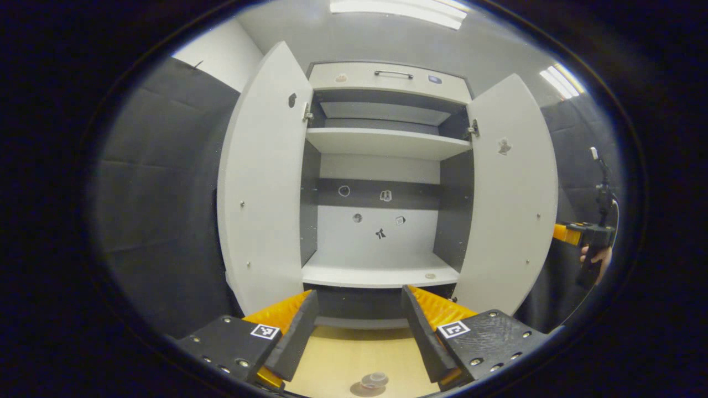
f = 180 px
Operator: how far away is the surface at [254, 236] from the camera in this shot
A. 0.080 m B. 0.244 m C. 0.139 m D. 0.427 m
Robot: B
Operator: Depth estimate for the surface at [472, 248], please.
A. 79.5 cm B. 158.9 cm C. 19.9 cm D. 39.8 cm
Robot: D
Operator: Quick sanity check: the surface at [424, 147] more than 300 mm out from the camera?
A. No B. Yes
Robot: B
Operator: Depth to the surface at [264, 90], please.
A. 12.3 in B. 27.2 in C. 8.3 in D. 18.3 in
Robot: C
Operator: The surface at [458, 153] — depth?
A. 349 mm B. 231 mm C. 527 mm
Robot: C
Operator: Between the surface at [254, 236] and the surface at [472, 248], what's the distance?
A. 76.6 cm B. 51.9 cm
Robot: B
